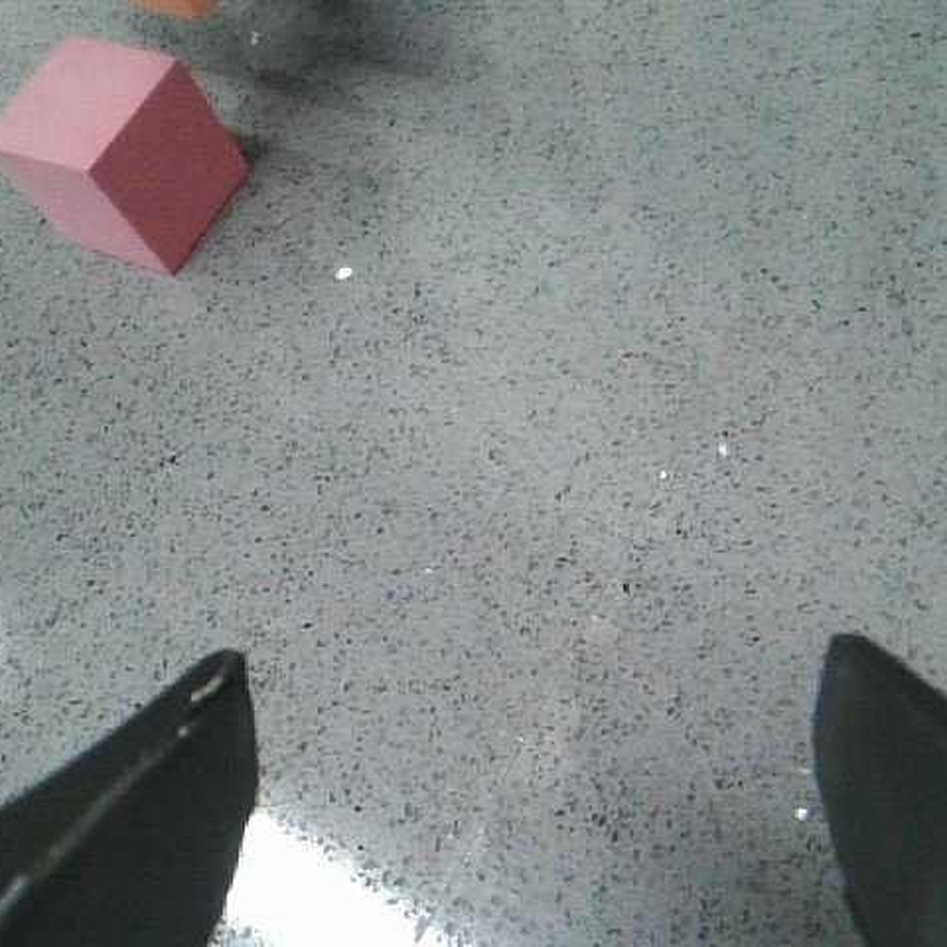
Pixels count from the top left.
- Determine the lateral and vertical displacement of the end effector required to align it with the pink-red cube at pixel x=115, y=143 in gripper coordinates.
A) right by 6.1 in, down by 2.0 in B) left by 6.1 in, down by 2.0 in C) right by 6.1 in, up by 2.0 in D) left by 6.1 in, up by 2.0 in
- D) left by 6.1 in, up by 2.0 in
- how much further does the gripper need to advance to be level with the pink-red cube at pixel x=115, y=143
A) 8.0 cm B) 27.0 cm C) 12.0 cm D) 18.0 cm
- B) 27.0 cm
